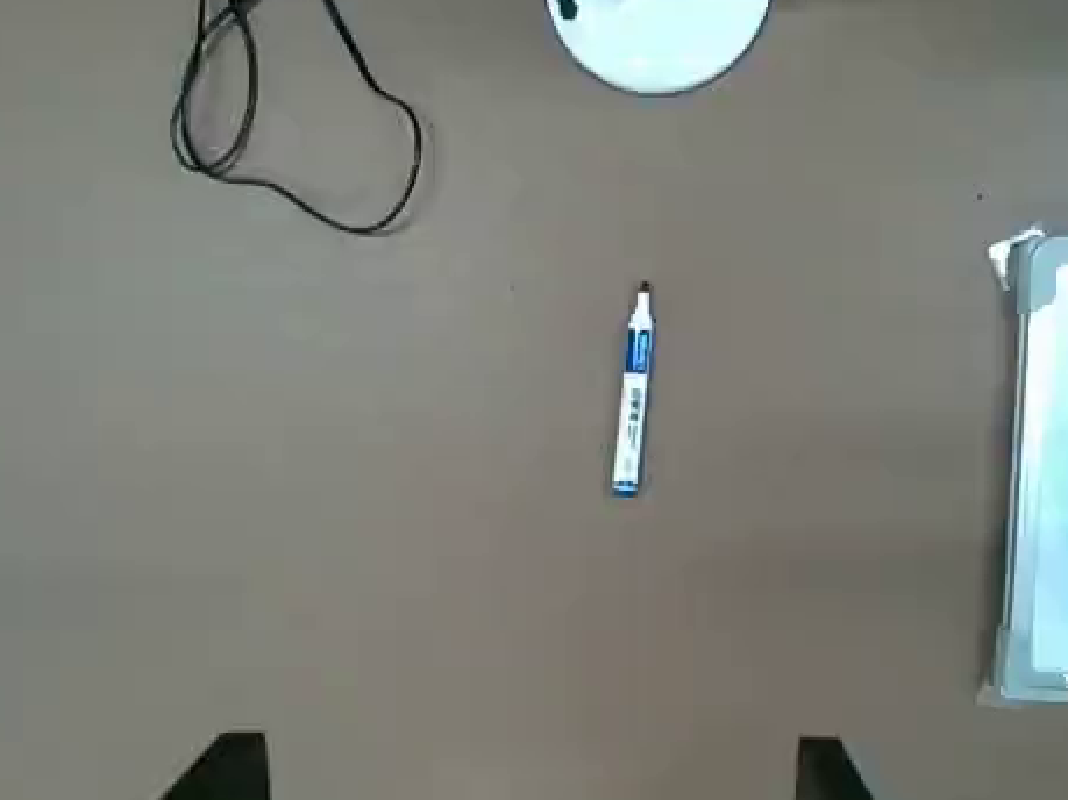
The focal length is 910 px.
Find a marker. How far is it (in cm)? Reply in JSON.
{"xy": [641, 326], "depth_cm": 57.3}
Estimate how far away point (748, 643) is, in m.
0.60
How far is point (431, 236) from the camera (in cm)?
58.1
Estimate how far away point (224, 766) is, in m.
0.12
